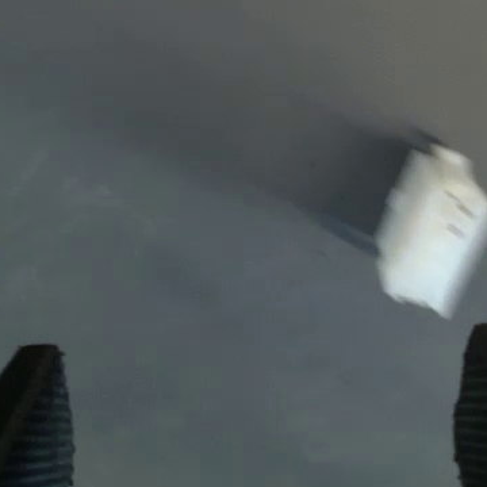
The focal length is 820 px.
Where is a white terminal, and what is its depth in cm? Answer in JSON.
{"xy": [440, 219], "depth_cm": 16.0}
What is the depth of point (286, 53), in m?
0.173
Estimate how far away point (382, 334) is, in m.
0.195
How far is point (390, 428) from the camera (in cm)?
20.4
